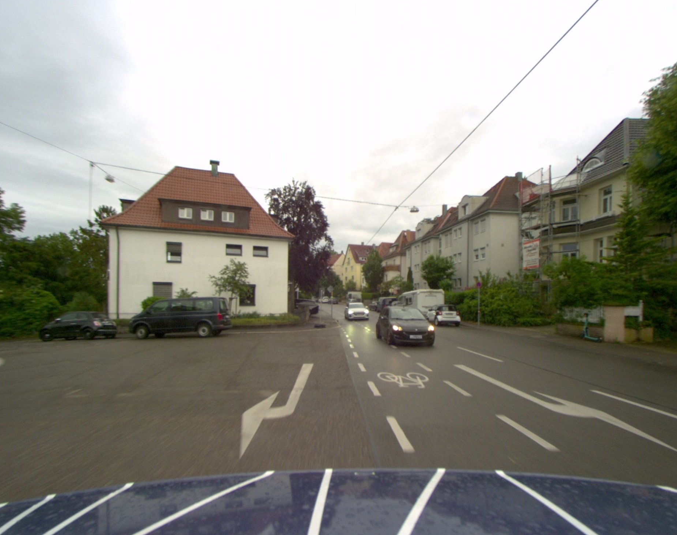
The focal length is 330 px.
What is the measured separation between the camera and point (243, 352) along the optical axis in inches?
432

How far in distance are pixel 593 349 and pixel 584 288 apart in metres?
3.06

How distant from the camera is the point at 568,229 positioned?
2422cm

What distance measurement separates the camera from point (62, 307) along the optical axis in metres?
22.9

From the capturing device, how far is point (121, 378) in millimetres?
7199

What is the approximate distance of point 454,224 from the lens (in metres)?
39.4

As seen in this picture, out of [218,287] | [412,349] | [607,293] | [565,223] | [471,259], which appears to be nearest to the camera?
[412,349]

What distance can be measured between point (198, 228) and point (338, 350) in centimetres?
1647

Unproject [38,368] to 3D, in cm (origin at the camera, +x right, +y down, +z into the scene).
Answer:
(-832, 280, 872)

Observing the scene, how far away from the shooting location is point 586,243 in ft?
77.2

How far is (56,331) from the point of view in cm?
1586

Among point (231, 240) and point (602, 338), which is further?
point (231, 240)

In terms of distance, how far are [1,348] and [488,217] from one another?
1444 inches

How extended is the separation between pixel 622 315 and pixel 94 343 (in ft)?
76.7

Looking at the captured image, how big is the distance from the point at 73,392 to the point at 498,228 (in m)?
34.6

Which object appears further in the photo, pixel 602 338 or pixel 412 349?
pixel 602 338

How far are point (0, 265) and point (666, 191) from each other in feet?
133

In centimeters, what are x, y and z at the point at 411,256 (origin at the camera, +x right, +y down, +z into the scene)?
(1164, -159, 5449)

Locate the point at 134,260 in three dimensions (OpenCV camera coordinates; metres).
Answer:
(-13.96, -0.40, 22.46)

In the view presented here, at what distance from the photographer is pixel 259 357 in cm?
964

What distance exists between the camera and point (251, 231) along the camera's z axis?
82.0 feet

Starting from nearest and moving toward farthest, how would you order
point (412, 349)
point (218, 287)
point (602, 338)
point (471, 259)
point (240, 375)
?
point (240, 375), point (412, 349), point (602, 338), point (218, 287), point (471, 259)
